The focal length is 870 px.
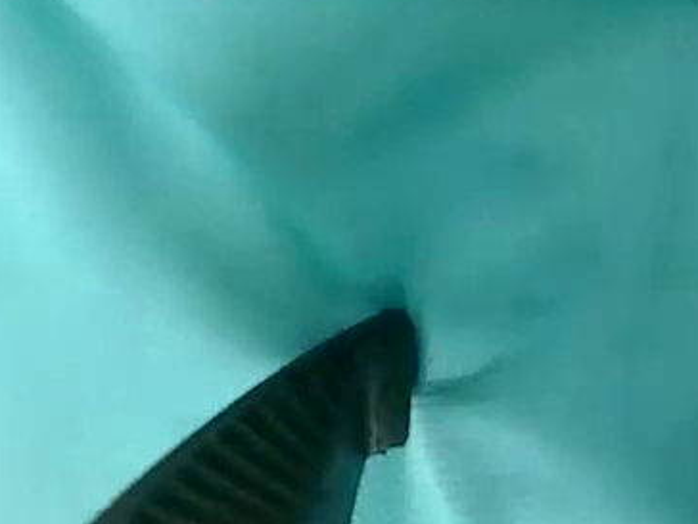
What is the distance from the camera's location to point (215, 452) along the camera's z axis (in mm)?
101

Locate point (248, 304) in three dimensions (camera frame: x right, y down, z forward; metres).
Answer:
(-0.015, 0.006, 0.134)

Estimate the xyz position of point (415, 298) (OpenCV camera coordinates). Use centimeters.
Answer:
(1.0, 0.5, 12.7)

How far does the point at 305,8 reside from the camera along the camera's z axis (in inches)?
4.39

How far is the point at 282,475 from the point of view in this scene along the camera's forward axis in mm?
101

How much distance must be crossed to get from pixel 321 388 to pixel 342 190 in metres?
0.027

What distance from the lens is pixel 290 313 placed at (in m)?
0.133

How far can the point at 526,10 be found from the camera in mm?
105

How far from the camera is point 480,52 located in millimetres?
108

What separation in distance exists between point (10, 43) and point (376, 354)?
0.068 meters

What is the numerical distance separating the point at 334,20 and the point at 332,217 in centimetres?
2.9

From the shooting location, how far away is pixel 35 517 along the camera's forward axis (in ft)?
0.526

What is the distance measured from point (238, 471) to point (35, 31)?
0.070 m

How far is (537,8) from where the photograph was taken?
10.4cm

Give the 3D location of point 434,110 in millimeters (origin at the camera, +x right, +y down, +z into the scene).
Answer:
(11, -20, 113)

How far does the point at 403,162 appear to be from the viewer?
0.118m
